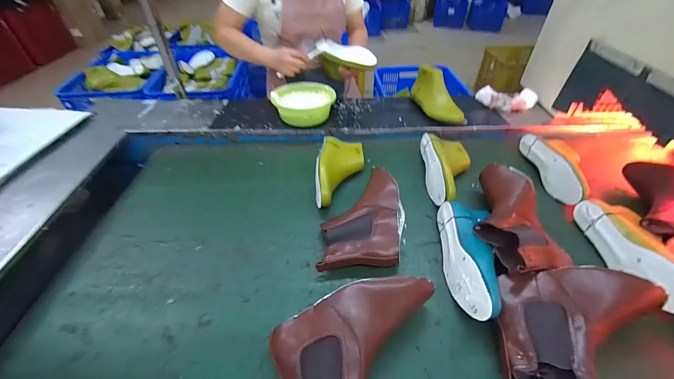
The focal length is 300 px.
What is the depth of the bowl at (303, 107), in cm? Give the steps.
Endpoints: (270, 99), (336, 99)
Actual size: about 21.2 cm
Apparent size = 336 - 270 = 66 px
Distance from the camera = focal length * actual size / apparent size = 300 * 21.2 / 66 = 96.4 cm
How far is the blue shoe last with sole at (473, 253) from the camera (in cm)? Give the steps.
Endpoints: (460, 203), (477, 320)
Actual size: about 22.1 cm
Apparent size = sqrt((477 - 460)^2 + (320 - 203)^2) = 118 px
Distance from the camera = focal length * actual size / apparent size = 300 * 22.1 / 118 = 56.2 cm
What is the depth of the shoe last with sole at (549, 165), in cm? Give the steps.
Endpoints: (527, 134), (575, 204)
Actual size: about 21.5 cm
Apparent size = sqrt((575 - 527)^2 + (204 - 134)^2) = 85 px
Distance from the camera = focal length * actual size / apparent size = 300 * 21.5 / 85 = 75.9 cm
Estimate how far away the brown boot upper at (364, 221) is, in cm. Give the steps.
Endpoints: (376, 167), (376, 266)
Actual size: about 21.1 cm
Apparent size = 266 - 167 = 99 px
Distance from the camera = focal length * actual size / apparent size = 300 * 21.1 / 99 = 63.9 cm
